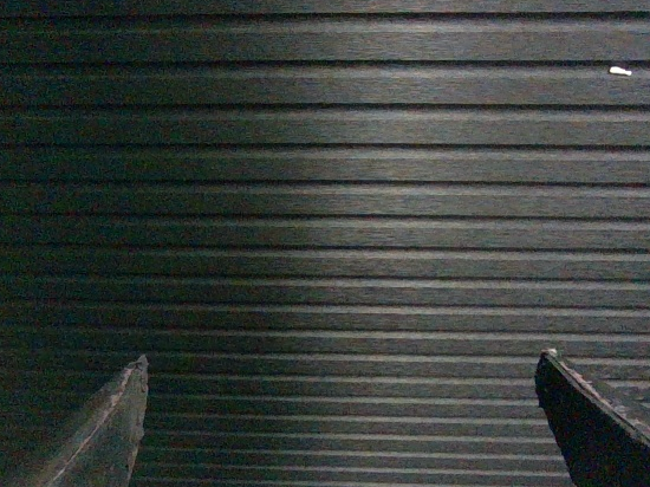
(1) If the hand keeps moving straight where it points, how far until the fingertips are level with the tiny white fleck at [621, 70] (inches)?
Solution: ~8 in
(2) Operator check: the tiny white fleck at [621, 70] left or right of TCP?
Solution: Right
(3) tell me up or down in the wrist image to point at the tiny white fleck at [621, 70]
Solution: Up
